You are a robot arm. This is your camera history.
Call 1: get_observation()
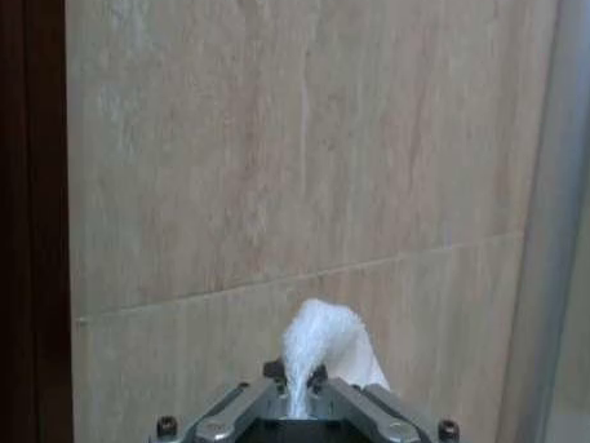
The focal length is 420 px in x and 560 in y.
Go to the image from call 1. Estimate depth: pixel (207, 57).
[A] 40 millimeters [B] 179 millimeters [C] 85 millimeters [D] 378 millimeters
B
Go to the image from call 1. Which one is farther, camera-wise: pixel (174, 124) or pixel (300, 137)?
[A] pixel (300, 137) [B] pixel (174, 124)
A
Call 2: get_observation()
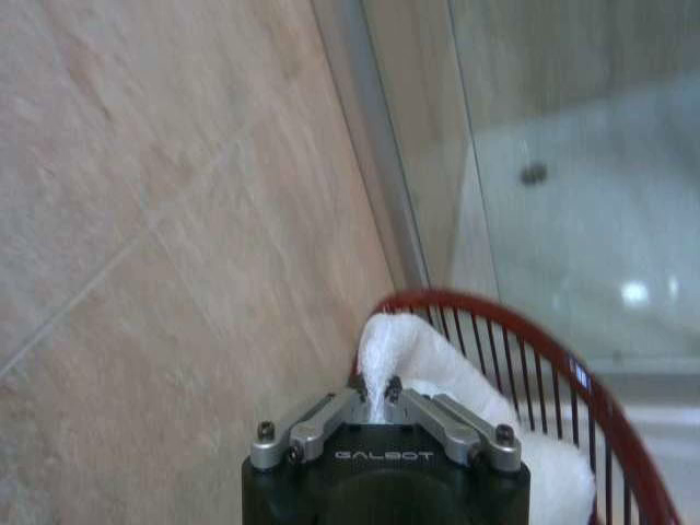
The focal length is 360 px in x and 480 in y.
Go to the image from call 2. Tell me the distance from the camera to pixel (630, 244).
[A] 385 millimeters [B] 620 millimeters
A
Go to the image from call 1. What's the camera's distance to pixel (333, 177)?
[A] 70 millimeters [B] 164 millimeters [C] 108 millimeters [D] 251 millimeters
D
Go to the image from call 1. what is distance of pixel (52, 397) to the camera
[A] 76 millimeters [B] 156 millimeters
B
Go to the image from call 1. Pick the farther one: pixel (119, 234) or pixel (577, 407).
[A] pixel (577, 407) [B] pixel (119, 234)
A
